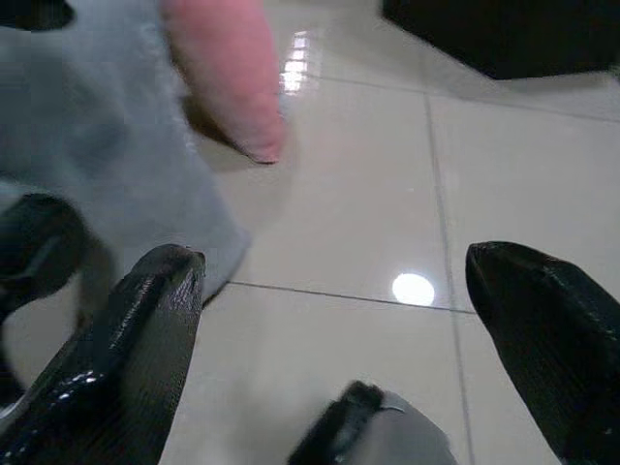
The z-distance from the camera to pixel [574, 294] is 6.7 cm.
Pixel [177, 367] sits 8.4 cm from the camera.
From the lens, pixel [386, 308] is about 59.9 cm away.
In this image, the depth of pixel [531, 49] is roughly 86.6 cm.
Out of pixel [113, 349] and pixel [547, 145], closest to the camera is pixel [113, 349].
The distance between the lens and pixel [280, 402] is 50.7 cm.
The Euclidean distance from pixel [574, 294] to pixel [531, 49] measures 99.7 cm.
